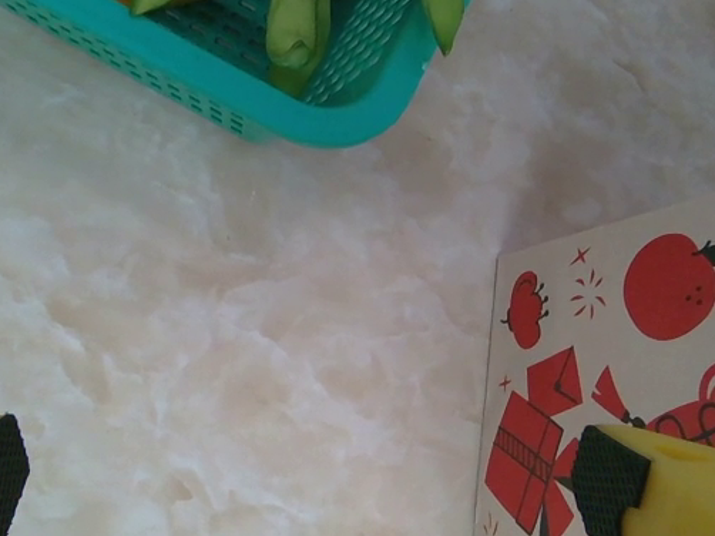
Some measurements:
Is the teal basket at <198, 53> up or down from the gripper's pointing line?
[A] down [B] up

[B]

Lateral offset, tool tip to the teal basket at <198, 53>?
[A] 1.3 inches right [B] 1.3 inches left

[B]

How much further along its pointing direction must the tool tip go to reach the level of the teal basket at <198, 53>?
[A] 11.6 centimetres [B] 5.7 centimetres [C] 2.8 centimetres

[A]

